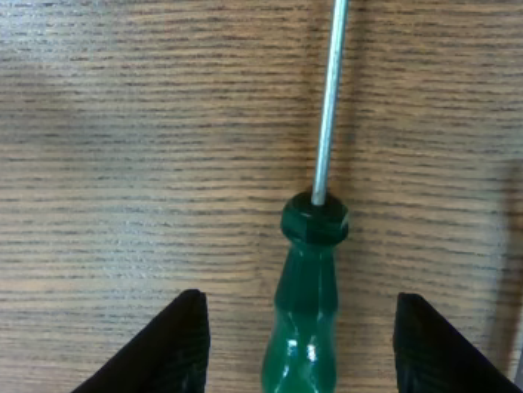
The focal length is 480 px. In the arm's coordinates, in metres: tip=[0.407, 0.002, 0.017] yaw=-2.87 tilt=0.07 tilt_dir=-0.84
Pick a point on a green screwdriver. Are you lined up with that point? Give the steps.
Green screwdriver: pixel (298, 371)
Spot straight below the gripper: (304, 264)
Gap right in the picture: about -0.001 m
Gap up in the picture: about -0.027 m
Picture right, in the arm's axes = (cos(yaw), sin(yaw)) = (cos(-2.87), sin(-2.87)) = (-0.963, -0.268)
Picture up, in the arm's axes = (-sin(yaw), cos(yaw)) = (0.268, -0.963)
Move = gap right * picture right + gap up * picture up = -0.001 * (-0.963, -0.268) + (-0.027) * (0.268, -0.963) = (-0.006, 0.026) m
Target = tip + move = (0.407, 0.002) + (-0.006, 0.026) = (0.401, 0.028) m
Length of the move = sqrt((-0.006)^2 + 0.026^2) = 0.027 m
Lined up (within 0.02 m)? 0.027 >= 0.02, so no
